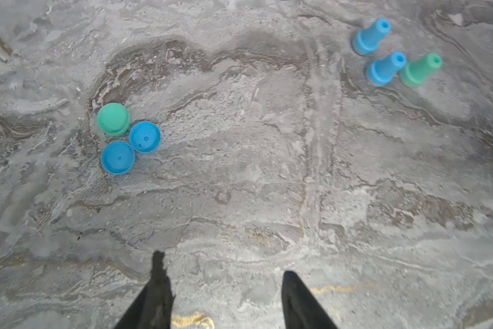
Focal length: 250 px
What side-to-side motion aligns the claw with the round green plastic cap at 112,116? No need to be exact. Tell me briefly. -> Estimate: 10 cm to the left.
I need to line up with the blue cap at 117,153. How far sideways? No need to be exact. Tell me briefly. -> Roughly 9 cm to the left for the blue cap at 117,153.
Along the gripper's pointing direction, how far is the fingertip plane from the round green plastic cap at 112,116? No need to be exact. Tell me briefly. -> Approx. 14 cm.
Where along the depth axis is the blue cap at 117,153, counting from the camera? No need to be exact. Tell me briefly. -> Maybe 21 cm.
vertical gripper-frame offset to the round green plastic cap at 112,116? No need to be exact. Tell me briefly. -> It's 1 cm up.
